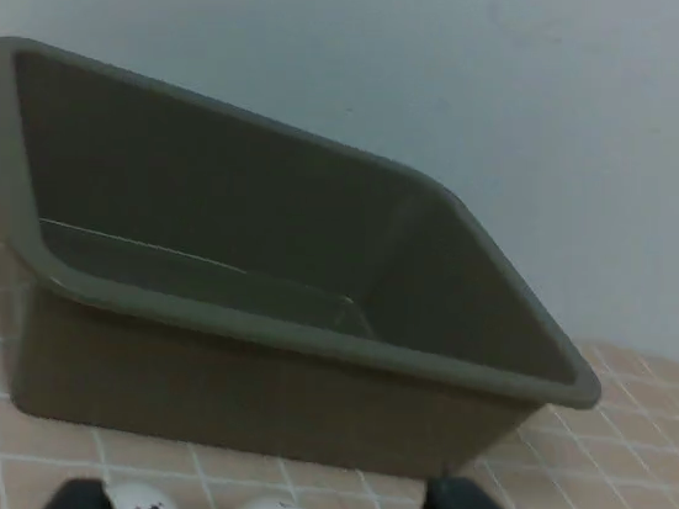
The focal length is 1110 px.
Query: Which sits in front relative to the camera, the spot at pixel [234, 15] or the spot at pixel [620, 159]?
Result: The spot at pixel [234, 15]
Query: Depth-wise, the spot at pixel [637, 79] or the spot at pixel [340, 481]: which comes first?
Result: The spot at pixel [340, 481]
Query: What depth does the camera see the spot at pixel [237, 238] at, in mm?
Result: 661mm
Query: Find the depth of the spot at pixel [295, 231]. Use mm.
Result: 675mm
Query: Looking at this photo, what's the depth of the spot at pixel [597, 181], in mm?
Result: 764mm
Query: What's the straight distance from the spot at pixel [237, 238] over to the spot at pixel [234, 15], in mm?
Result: 132mm
